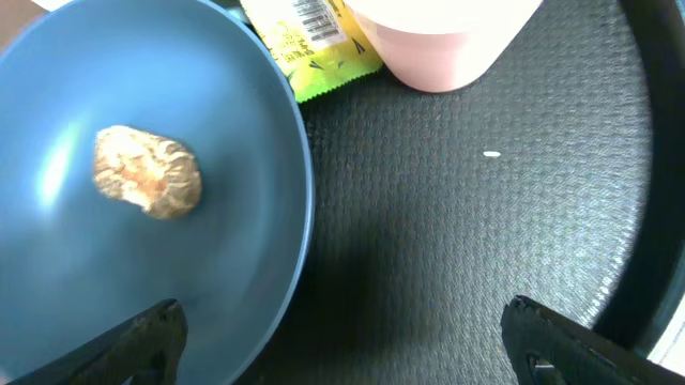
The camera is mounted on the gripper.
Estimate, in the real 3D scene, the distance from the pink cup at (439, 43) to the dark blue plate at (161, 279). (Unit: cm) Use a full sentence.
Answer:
The dark blue plate at (161, 279) lies at a distance from the pink cup at (439, 43) of about 19 centimeters.
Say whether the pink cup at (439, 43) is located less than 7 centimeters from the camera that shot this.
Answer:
No
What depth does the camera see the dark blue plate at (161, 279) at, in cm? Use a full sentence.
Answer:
The dark blue plate at (161, 279) lies at roughly 20 centimeters from the camera.
